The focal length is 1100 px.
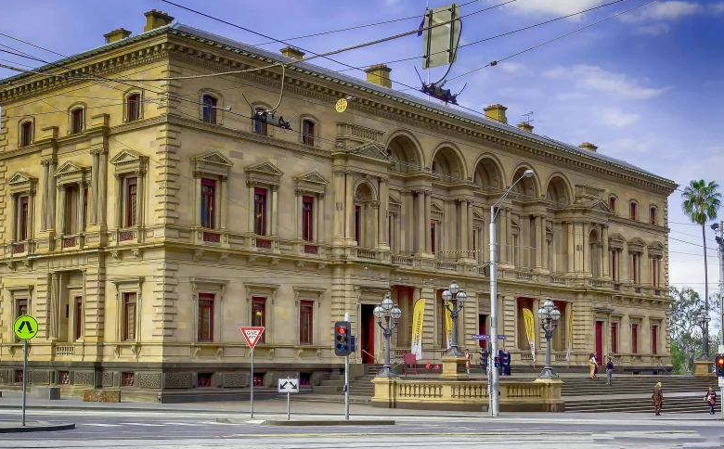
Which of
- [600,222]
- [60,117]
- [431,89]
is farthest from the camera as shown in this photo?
[600,222]

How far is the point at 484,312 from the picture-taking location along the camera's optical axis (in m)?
67.5

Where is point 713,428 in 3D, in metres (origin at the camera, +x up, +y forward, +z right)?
(-6.86, 37.04, 11.84)

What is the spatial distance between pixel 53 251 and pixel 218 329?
31.8ft

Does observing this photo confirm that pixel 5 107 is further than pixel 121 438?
Yes

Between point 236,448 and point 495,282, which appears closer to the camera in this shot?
point 236,448

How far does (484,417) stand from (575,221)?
37.1 m

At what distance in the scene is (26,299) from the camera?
181ft

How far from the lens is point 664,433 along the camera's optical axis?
32517 mm

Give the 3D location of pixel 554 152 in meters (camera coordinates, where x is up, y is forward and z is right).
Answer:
(4.79, 73.22, 12.81)

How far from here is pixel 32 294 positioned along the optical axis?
54.7 metres

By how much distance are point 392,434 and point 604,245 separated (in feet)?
173

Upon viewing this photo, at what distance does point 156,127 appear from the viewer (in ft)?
161

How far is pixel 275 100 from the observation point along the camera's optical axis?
53.6 meters

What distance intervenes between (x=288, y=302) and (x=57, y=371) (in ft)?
37.4

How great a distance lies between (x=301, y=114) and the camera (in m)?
54.9

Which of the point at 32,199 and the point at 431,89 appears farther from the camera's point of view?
the point at 32,199

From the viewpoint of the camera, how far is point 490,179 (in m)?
69.7

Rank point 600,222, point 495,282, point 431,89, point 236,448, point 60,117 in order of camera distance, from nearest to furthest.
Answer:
1. point 236,448
2. point 431,89
3. point 495,282
4. point 60,117
5. point 600,222

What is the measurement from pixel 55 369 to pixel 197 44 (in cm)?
1690

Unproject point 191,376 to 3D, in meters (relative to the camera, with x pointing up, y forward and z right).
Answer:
(-6.72, 48.79, -7.55)

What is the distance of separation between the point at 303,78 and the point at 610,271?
34304 millimetres

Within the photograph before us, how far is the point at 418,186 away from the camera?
62652 mm
